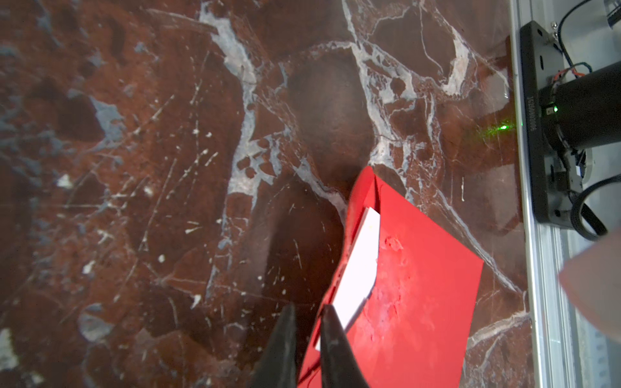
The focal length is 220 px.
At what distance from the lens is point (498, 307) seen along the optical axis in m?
0.168

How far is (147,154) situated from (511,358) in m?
0.271

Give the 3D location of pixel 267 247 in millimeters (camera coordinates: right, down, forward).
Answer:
(-20, 24, 104)

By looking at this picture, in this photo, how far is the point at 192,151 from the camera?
0.096m

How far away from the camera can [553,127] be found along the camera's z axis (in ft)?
0.670

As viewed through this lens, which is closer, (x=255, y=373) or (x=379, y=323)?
(x=255, y=373)

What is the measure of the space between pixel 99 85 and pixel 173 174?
42 mm

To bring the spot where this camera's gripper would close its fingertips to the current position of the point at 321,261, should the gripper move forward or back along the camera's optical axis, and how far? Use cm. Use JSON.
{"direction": "forward", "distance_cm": 1.8}

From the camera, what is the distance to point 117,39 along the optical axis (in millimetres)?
90

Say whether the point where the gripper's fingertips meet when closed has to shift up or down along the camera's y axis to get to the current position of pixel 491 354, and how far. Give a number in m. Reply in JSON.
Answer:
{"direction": "down", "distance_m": 0.059}

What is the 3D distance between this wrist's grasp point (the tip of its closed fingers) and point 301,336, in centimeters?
1.7

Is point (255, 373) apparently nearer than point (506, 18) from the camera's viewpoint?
Yes

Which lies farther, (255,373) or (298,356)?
(298,356)

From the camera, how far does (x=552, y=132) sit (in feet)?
0.676

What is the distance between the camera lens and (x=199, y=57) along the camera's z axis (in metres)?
0.102

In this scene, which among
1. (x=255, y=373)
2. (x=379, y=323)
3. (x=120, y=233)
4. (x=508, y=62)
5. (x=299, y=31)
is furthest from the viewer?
(x=508, y=62)

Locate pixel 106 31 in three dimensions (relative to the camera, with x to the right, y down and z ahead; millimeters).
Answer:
(-82, -62, 88)

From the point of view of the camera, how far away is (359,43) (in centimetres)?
14.3

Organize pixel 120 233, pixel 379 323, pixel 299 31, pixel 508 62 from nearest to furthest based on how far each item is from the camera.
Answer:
pixel 120 233 → pixel 379 323 → pixel 299 31 → pixel 508 62

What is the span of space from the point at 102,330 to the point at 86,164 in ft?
0.187

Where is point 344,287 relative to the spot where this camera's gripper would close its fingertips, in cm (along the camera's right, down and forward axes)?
(1.6, -1.0, 0.5)

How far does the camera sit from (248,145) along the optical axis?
106 millimetres

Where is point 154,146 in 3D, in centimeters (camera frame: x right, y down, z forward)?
(-6.4, -1.8, 9.0)

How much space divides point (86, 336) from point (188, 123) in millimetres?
82

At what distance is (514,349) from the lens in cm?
16.9

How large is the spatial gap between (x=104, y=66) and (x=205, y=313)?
10.2cm

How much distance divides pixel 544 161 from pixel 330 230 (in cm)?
23.1
